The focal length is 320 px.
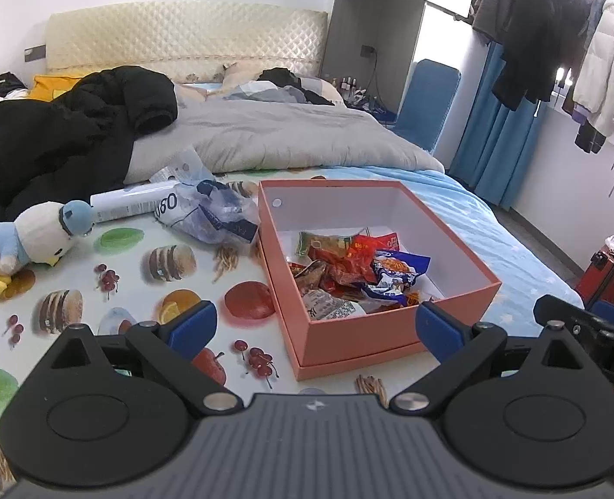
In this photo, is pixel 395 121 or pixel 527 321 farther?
pixel 395 121

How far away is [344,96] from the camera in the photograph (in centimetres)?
201.2

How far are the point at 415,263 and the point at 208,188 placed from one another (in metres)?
0.393

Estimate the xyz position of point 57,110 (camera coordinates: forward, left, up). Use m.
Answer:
(0.549, 0.603, 0.318)

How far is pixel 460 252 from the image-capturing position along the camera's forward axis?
1.645ft

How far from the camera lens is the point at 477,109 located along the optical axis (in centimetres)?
204.5

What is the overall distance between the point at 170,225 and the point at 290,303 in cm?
33.0

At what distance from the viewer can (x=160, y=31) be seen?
1.411 meters

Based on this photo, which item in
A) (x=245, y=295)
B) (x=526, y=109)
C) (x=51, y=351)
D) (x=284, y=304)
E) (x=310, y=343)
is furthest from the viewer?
(x=526, y=109)

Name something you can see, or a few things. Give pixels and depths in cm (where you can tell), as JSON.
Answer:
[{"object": "crumpled plastic bag", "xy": [207, 218], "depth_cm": 54.5}, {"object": "food-print cloth", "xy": [114, 270], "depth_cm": 49.4}, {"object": "snack packets", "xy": [352, 272], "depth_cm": 52.5}, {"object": "white tube", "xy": [133, 205], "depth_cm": 59.1}, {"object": "plush bird", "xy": [23, 239]}]

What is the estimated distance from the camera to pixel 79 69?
131.7 centimetres

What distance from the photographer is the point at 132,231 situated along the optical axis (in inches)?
22.78

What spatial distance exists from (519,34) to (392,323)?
135.9cm

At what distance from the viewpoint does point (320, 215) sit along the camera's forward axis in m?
0.659

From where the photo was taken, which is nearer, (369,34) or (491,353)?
(491,353)

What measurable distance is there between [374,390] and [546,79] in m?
1.484

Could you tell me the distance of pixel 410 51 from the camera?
166.3 centimetres

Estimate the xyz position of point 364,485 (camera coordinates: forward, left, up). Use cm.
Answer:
(4.1, -0.9, -3.8)
